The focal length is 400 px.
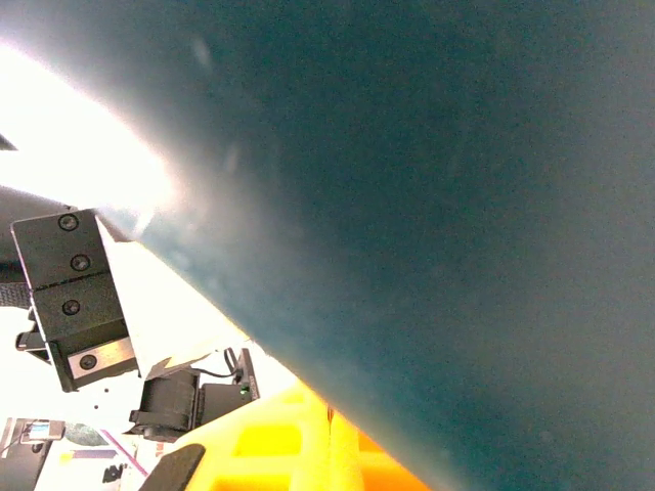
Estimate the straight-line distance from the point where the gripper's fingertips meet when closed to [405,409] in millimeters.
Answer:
47

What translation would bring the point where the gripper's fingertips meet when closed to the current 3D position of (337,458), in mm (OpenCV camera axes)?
(1, -3, -33)

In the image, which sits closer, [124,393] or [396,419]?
[396,419]

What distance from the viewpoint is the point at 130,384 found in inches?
17.39

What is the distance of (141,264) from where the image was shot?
107 mm

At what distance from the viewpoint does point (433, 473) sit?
0.165 feet

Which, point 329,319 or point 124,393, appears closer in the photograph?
point 329,319

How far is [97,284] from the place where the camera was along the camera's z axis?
5.91 inches

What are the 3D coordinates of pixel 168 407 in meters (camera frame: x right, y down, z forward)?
(-0.178, 0.185, 0.461)

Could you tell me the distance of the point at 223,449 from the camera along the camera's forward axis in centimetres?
6.3

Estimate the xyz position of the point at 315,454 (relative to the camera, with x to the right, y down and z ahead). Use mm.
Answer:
(-1, 32, 61)

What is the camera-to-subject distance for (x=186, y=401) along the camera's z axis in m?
0.48

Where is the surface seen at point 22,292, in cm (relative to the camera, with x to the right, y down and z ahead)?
(-15.1, 2.3, 20.0)

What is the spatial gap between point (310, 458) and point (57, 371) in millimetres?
134

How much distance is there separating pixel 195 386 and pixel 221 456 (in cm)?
48.0

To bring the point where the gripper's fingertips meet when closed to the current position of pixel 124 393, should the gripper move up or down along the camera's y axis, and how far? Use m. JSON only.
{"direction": "down", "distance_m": 0.125}

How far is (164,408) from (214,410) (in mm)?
64

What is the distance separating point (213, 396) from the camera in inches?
20.01

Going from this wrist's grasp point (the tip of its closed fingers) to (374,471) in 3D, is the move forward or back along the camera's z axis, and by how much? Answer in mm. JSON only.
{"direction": "back", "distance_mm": 35}

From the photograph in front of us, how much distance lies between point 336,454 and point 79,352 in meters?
0.13

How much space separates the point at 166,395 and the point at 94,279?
1.200 feet

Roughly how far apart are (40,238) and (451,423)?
148 millimetres

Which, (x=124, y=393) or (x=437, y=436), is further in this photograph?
(x=124, y=393)

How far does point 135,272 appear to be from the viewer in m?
0.11

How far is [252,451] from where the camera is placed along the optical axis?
71 mm
